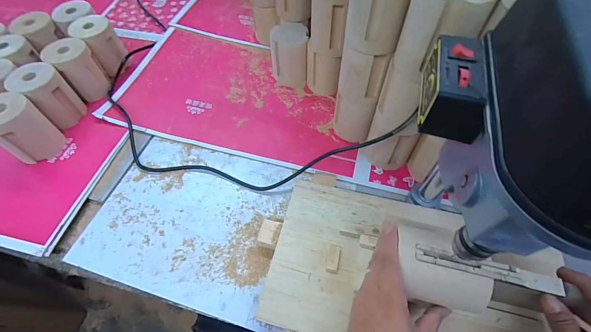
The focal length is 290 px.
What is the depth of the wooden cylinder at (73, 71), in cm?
58.3
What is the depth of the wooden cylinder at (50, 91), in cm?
54.7
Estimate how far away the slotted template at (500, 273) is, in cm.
30.9
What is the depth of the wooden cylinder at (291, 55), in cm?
60.7
